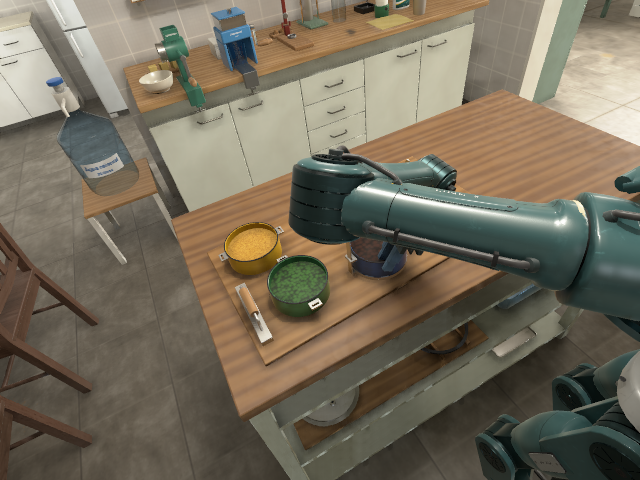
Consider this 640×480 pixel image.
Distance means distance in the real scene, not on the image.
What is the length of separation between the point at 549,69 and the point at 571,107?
1.145 ft

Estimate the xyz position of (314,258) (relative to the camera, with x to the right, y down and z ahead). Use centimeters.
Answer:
(-1.2, 4.0, 80.2)

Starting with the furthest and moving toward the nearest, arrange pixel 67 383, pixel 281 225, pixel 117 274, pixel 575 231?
pixel 117 274, pixel 67 383, pixel 281 225, pixel 575 231

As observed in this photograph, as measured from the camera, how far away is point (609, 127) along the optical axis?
2596mm

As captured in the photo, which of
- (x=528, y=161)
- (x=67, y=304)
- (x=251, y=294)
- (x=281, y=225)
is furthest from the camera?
(x=67, y=304)

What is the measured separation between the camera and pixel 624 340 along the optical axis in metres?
1.531

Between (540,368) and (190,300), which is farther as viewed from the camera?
(190,300)

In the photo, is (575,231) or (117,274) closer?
(575,231)

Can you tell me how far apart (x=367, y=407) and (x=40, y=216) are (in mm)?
2709

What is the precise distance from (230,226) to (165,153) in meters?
1.091

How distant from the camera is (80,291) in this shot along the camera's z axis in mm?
2076

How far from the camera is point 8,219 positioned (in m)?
2.649

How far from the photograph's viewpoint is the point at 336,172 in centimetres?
35.4

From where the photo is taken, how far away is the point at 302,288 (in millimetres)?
769

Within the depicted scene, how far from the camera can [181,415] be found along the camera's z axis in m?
1.524

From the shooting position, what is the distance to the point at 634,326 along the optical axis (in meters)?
0.352

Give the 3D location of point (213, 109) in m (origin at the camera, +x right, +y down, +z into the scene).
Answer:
(-0.530, -0.649, 1.845)

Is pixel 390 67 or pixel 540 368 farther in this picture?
pixel 390 67

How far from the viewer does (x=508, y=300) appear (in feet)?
3.996

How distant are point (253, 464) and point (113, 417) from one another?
651mm

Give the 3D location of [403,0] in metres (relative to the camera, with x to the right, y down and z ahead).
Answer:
(0.481, -1.380, 2.136)

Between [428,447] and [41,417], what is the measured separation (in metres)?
1.372

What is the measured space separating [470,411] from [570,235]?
135.0 cm
